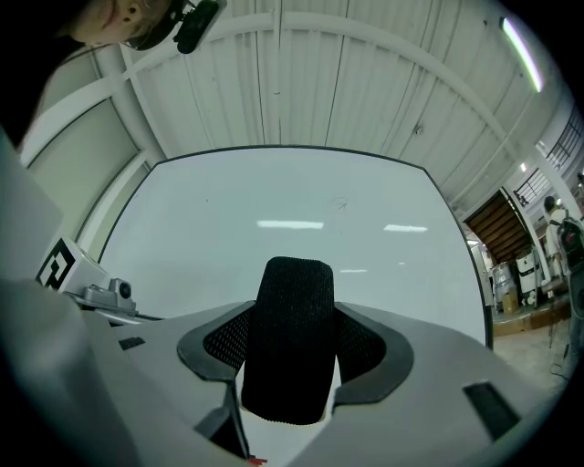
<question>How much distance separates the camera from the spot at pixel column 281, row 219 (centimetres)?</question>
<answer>Maybe 27.5 centimetres.</answer>
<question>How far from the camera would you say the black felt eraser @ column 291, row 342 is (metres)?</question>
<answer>I'd say 0.074 metres.</answer>
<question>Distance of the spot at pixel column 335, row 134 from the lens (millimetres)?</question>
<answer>Its depth is about 1213 millimetres.</answer>
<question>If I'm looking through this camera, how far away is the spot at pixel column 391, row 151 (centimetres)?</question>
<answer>It's roughly 124.8 centimetres from the lens.</answer>
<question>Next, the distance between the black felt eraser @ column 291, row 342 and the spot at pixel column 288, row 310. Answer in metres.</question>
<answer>That's roughly 0.021 metres.</answer>
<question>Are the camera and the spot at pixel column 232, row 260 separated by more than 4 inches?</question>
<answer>yep</answer>
